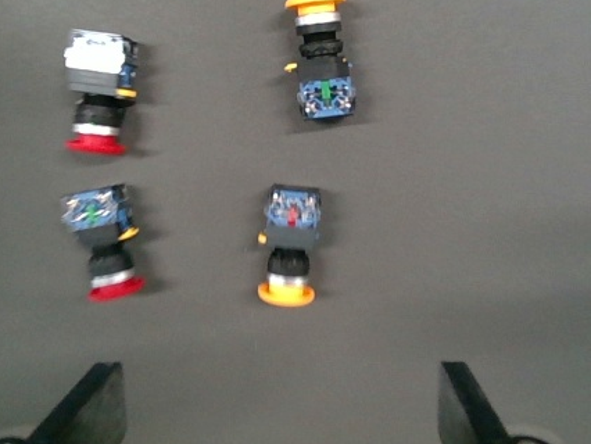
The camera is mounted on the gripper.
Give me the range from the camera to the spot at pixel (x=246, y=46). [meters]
about 0.356m

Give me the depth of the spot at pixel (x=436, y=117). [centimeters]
about 36.1cm

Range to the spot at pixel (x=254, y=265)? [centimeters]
about 39.0cm

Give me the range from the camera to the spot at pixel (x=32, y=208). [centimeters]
about 38.7cm

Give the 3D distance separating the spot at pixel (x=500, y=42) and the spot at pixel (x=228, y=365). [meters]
about 0.299m

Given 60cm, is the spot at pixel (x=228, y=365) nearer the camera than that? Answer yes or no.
yes

